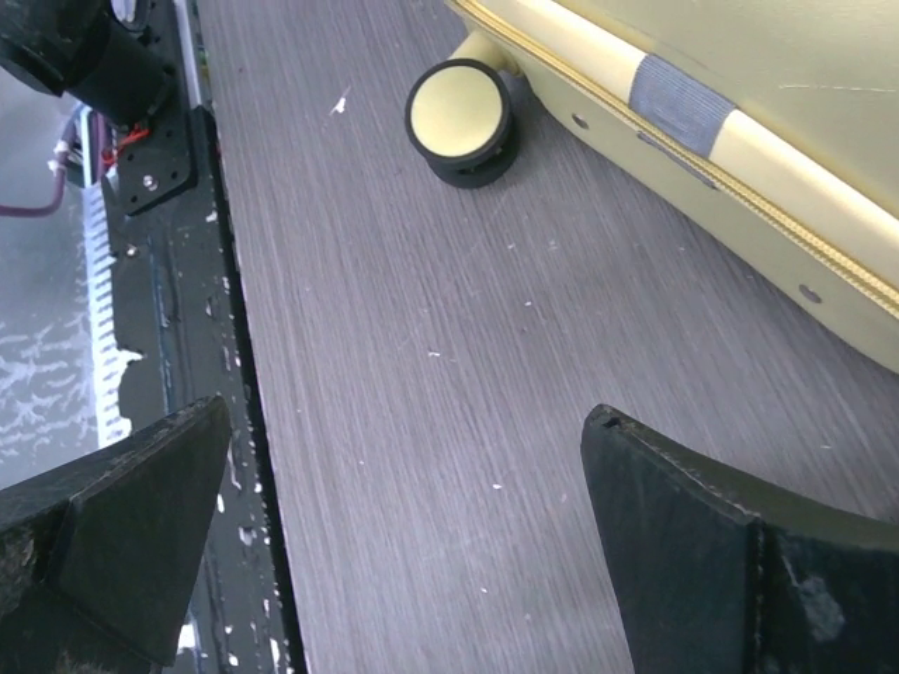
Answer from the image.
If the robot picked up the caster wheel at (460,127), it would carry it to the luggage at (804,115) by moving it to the right in the frame.
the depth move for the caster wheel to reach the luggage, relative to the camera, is closer
